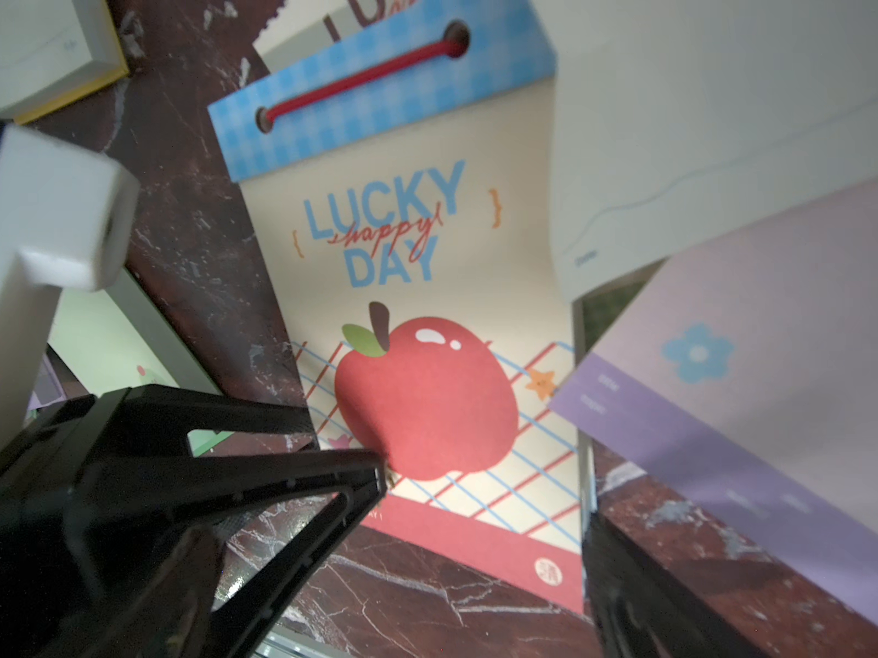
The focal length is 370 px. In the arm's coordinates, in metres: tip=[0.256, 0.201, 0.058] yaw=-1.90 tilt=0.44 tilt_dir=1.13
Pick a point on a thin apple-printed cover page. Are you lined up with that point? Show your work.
Thin apple-printed cover page: at (403, 225)
Spot straight below the gripper: (442, 445)
Gap right in the picture ≈ -0.013 m
Gap up in the picture ≈ 0.067 m
Picture right, in the arm's axes = (cos(yaw), sin(yaw)) = (cos(-1.90), sin(-1.90)) = (-0.323, -0.946)
Picture up, in the arm's axes = (-sin(yaw), cos(yaw)) = (0.946, -0.323)
Move = gap right * picture right + gap up * picture up = -0.013 * (-0.323, -0.946) + 0.067 * (0.946, -0.323) = (0.068, -0.009) m
New position = tip + move = (0.256, 0.201) + (0.068, -0.009) = (0.324, 0.192) m
Length of the move = sqrt(0.068^2 + (-0.009)^2) = 0.069 m
Lined up (within 0.02 m)? 0.069 >= 0.02, so no
